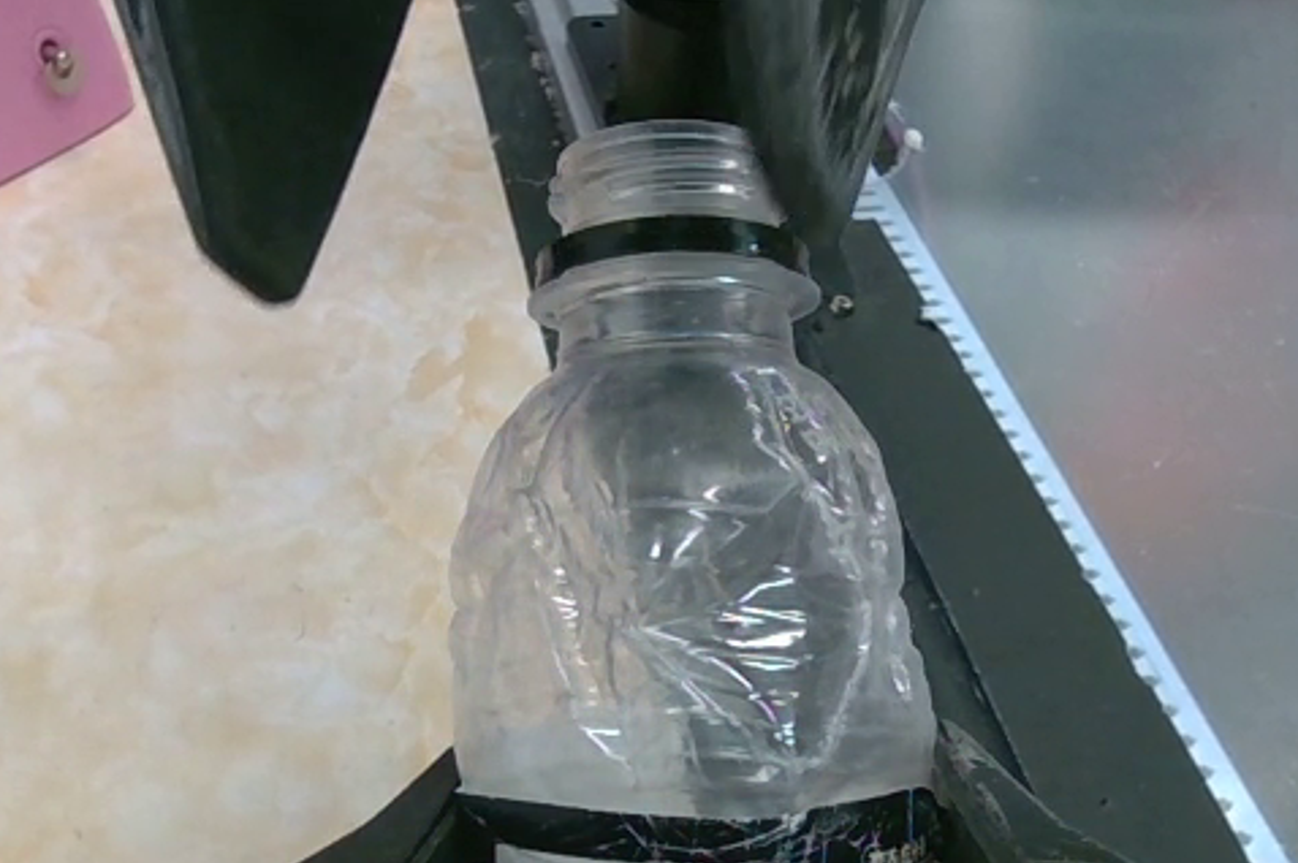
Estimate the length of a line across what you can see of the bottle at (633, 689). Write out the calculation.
True size ≈ 4.7 cm
Edge pixels: (455, 691), (925, 686)
Size in pixels = √((925 - 455)² + (691 - 686)²) = 470 px
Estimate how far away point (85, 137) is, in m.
0.476
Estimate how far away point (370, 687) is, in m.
0.336
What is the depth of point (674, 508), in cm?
11.2
